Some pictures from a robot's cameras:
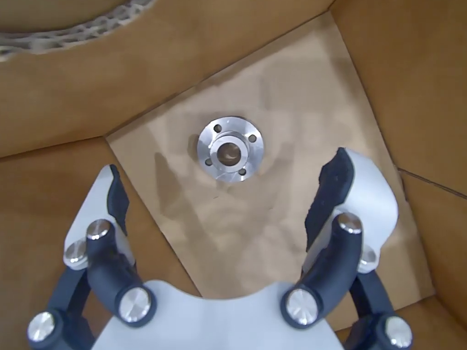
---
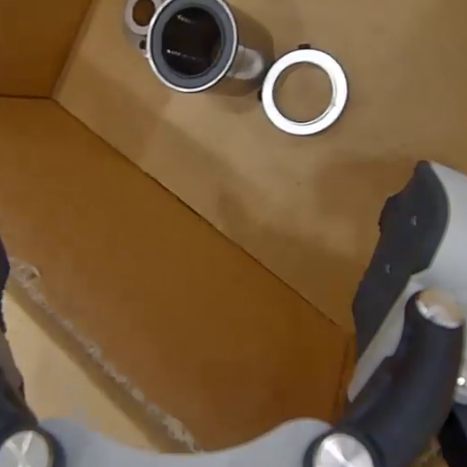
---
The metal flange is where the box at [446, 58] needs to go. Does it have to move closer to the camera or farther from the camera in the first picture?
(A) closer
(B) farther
B
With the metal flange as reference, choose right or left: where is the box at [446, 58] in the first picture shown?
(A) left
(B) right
B
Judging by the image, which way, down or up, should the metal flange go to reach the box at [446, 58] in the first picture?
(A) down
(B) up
B
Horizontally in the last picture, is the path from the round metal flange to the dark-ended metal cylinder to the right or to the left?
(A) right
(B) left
B
